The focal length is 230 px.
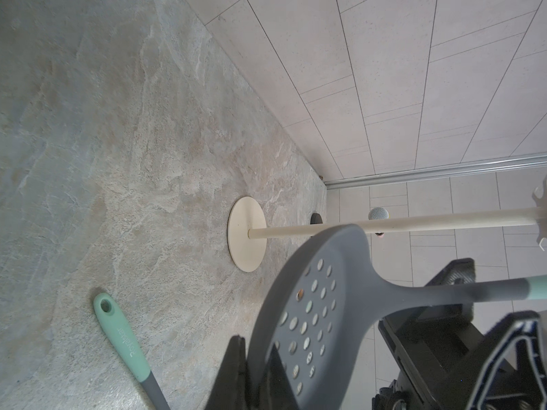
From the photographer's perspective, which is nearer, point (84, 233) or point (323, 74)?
point (84, 233)

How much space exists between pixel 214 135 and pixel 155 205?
0.162 metres

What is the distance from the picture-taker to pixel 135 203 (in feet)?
0.817

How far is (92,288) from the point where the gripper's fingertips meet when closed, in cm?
20.2

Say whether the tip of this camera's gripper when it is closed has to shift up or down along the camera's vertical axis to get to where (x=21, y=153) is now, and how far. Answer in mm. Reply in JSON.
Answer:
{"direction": "up", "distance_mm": 93}

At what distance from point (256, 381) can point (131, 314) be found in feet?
0.764

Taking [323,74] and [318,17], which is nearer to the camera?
[318,17]

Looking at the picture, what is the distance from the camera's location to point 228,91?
42.5cm

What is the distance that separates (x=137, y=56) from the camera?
268 millimetres

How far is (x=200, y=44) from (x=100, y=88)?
0.198 meters

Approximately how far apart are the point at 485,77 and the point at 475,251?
54.2 cm

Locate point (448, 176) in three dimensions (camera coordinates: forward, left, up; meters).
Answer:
(0.891, -0.627, 0.093)

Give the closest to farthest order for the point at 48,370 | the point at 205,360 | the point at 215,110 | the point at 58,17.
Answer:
the point at 48,370 < the point at 58,17 < the point at 205,360 < the point at 215,110

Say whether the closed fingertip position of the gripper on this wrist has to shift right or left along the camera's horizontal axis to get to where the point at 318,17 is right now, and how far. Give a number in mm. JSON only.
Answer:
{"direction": "right", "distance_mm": 81}

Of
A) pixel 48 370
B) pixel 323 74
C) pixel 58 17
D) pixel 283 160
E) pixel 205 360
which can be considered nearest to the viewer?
pixel 48 370

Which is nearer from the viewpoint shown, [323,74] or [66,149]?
[66,149]

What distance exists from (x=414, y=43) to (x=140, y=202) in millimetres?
528

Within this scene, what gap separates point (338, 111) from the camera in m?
0.624

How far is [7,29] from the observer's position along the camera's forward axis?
169mm

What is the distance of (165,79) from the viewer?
300 millimetres

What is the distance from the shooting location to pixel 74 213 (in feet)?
0.645

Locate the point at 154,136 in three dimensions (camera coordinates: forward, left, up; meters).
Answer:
(0.280, 0.151, 0.080)

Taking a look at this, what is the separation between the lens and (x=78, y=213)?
0.199m

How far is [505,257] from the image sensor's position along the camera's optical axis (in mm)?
783

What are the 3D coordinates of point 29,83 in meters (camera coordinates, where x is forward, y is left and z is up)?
(0.178, 0.202, 0.095)

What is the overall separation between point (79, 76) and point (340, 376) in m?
0.326

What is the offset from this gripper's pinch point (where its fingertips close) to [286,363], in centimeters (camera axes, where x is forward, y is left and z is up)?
(1.9, -1.4, -2.0)
